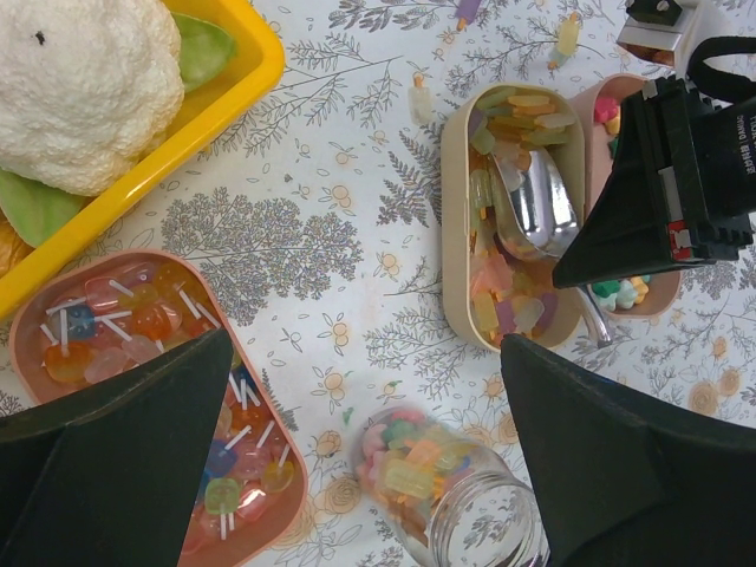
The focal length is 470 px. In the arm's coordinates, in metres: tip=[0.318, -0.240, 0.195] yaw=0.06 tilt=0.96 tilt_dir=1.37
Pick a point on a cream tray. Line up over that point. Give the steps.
Cream tray: at (449, 190)
Spot straight below the gripper: (274, 323)
Error right in the picture ≈ 0.117 m
Error up in the picture ≈ 0.094 m
Picture right, in the arm's axes = (cos(yaw), sin(yaw)) = (cos(0.06), sin(0.06)) = (0.998, 0.060)
Picture up, in the arm's axes = (-sin(yaw), cos(yaw)) = (-0.060, 0.998)
Move = error right × picture right + error up × picture up = 0.117 × (0.998, 0.060) + 0.094 × (-0.060, 0.998) = (0.111, 0.101) m
Goal = tip + move = (0.318, -0.240) + (0.111, 0.101) = (0.429, -0.139) m
Length of the move = √(0.111² + 0.101²) = 0.150 m
Lined up before moving (within 0.02 m)? 0.150 ≥ 0.02, so no
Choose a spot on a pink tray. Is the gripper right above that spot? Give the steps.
Pink tray: at (143, 320)
Spot straight below the gripper: (274, 323)
Error right in the picture ≈ -0.079 m
Error up in the picture ≈ 0.003 m
Picture right, in the arm's axes = (cos(yaw), sin(yaw)) = (cos(0.06), sin(0.06)) = (0.998, 0.060)
Picture up, in the arm's axes = (-sin(yaw), cos(yaw)) = (-0.060, 0.998)
Move = error right × picture right + error up × picture up = -0.079 × (0.998, 0.060) + 0.003 × (-0.060, 0.998) = (-0.079, -0.002) m
Goal = tip + move = (0.318, -0.240) + (-0.079, -0.002) = (0.239, -0.242) m
Length of the move = √((-0.079)² + (-0.002)²) = 0.079 m
Lined up (within 0.02 m)? 0.079 ≥ 0.02, so no
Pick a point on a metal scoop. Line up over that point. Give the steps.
Metal scoop: at (543, 213)
Spot straight below the gripper: (274, 323)
Error right in the picture ≈ 0.182 m
Error up in the picture ≈ 0.080 m
Picture right, in the arm's axes = (cos(yaw), sin(yaw)) = (cos(0.06), sin(0.06)) = (0.998, 0.060)
Picture up, in the arm's axes = (-sin(yaw), cos(yaw)) = (-0.060, 0.998)
Move = error right × picture right + error up × picture up = 0.182 × (0.998, 0.060) + 0.080 × (-0.060, 0.998) = (0.177, 0.091) m
Goal = tip + move = (0.318, -0.240) + (0.177, 0.091) = (0.495, -0.149) m
Length of the move = √(0.177² + 0.091²) = 0.199 m
Lined up before moving (within 0.02 m)? 0.199 ≥ 0.02, so no
